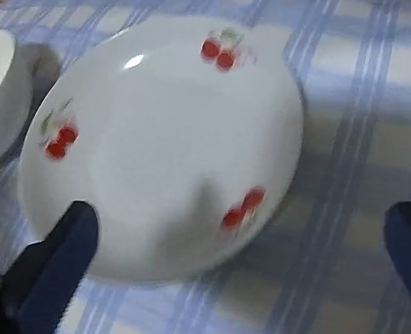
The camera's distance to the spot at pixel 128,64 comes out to 273 millimeters.
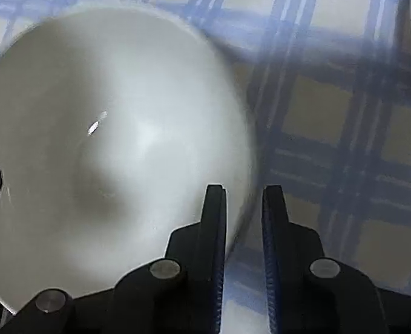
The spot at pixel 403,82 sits 162 millimeters from the camera.
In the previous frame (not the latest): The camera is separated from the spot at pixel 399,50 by 214 millimeters.
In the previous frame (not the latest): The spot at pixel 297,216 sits 200 millimeters from the camera.
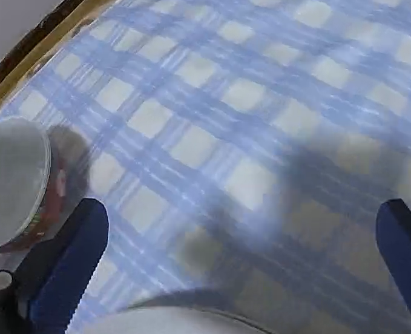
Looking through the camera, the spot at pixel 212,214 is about 251 millimeters away.
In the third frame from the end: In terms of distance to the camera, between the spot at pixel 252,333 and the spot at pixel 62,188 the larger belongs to the spot at pixel 62,188.
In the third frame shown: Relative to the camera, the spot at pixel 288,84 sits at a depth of 281 millimeters.
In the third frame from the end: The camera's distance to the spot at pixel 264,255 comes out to 197 millimeters.
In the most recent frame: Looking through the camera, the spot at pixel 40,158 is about 250 millimeters away.
